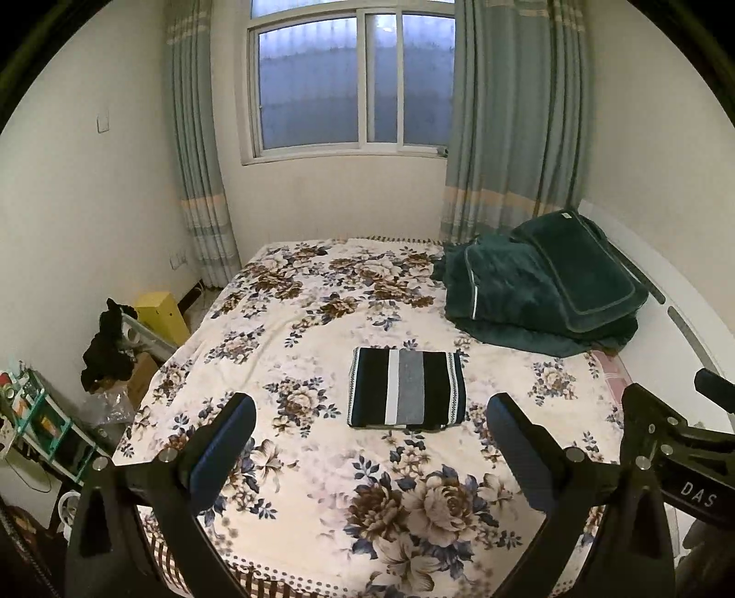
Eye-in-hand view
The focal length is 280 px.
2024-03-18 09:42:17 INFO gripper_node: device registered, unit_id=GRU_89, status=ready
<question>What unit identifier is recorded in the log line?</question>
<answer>The unit identifier recorded in the log line is GRU_89.</answer>
<question>Are the camera and the floral bedspread @ [322, 483] separated by more than 40cm?</question>
<answer>Yes</answer>
<question>Along the viewing direction, how far away is the yellow box @ [161, 315], in centimeters? Number only.</question>
<answer>134.7</answer>
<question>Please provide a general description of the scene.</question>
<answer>The photograph shows a bedroom with pale walls, in which a bed stands beneath a curtained window. A folded striped cloth and a heap of dark green fabric lie on the patterned bedding, while assorted items are gathered along the left side of the room. Dark gripper parts are visible in the foreground.</answer>
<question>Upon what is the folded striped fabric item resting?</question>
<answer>The folded striped fabric item is resting on the bed.</answer>
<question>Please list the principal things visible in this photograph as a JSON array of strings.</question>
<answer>["bed", "floral bedspread", "folded striped cloth", "dark green fabric", "window", "curtains", "yellow box", "black gripper fingers"]</answer>
